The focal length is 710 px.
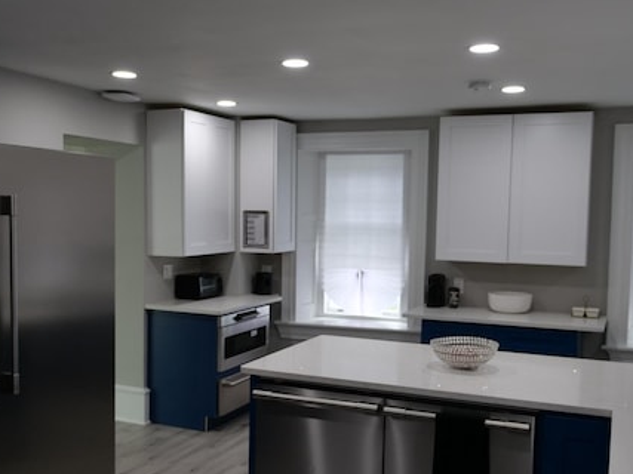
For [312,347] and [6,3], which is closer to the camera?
[6,3]

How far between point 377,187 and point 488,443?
336 cm

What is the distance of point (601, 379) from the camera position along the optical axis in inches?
116

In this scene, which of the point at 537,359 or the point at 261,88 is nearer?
the point at 537,359

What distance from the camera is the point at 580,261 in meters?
4.88

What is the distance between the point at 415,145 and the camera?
18.3 feet

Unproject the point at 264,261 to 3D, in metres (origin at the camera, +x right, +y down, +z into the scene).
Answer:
(-0.44, 0.21, 6.10)

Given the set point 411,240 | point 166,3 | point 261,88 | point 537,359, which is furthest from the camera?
point 411,240

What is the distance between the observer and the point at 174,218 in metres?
4.99

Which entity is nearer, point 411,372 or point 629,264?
point 411,372

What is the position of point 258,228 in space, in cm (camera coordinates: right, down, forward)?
(-45, -6, 558)

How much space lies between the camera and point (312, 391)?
295cm

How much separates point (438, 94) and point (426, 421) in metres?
2.38

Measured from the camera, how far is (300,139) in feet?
19.4

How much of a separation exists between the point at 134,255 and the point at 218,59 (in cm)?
201

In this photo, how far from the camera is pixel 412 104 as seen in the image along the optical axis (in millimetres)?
4914

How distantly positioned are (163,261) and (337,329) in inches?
59.4

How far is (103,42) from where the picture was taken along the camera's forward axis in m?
3.15

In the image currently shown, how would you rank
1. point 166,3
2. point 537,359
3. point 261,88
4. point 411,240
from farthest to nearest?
1. point 411,240
2. point 261,88
3. point 537,359
4. point 166,3

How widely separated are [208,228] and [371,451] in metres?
2.77

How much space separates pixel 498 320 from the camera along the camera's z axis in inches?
191

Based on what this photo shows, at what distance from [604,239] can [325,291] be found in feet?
7.31

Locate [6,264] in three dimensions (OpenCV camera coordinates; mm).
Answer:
(-1308, 116, 2995)
